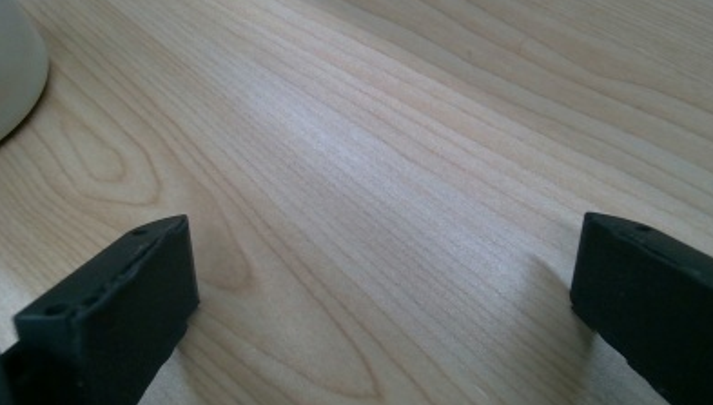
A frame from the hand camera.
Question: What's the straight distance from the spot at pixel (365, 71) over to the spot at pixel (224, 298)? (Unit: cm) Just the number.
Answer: 8.2

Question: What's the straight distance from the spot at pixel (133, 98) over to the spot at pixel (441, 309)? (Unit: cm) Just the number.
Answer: 11.1

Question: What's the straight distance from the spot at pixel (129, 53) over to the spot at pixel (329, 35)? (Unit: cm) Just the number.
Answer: 6.8

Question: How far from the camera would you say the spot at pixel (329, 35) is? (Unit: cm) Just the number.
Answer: 13.7

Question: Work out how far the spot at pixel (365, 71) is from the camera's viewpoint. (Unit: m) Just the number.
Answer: 0.129

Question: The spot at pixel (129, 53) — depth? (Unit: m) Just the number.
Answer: 0.131

